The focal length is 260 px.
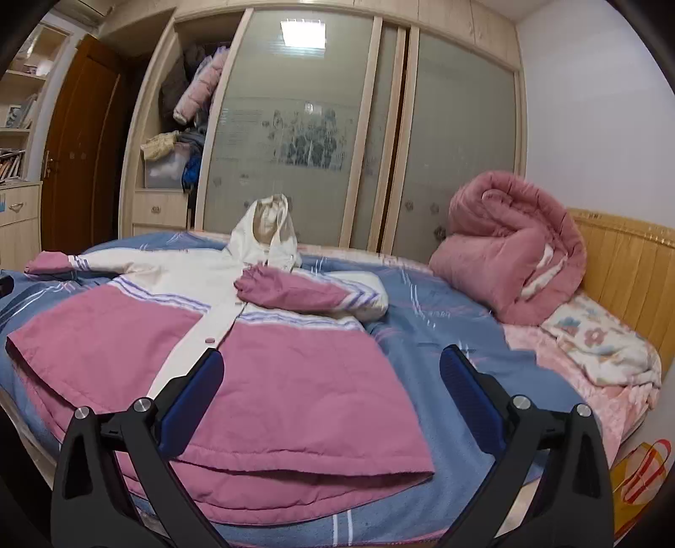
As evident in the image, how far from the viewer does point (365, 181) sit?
1245mm

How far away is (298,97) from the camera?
3.539 feet

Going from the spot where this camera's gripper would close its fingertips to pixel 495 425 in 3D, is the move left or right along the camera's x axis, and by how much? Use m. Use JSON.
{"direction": "right", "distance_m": 0.050}

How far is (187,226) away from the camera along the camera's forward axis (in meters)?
1.284

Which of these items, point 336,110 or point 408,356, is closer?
point 408,356

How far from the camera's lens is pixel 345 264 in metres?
0.929

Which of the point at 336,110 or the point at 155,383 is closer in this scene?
the point at 155,383

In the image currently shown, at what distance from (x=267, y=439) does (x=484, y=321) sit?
60.8cm

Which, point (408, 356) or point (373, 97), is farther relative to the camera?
point (373, 97)

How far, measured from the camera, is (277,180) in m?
1.199

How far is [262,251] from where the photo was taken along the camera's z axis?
0.711 meters

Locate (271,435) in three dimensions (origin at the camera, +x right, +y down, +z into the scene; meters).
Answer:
(-0.057, 0.144, 0.197)

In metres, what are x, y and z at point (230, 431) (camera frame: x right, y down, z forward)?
(-0.096, 0.145, 0.197)

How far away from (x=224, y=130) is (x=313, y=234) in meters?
0.736

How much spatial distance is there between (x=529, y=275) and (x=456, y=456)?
710mm

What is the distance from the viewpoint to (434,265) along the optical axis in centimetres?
108.5

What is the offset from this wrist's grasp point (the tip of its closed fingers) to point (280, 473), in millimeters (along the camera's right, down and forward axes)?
(-47, 135, 45)

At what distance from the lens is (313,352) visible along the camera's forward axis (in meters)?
0.336

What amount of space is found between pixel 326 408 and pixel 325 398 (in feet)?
0.048

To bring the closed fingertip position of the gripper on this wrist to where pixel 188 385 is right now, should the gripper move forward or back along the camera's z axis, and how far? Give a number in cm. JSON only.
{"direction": "back", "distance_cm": 5.1}

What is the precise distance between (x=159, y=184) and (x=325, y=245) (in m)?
1.071

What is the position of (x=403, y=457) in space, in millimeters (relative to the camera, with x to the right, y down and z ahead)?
(65, 170, 193)

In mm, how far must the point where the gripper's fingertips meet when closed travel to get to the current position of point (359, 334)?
287

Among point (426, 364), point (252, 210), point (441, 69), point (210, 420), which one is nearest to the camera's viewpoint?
point (210, 420)

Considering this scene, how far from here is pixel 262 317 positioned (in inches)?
16.76

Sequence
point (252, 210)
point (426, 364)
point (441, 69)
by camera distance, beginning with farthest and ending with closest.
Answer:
point (441, 69), point (252, 210), point (426, 364)

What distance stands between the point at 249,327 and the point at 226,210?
102.5cm
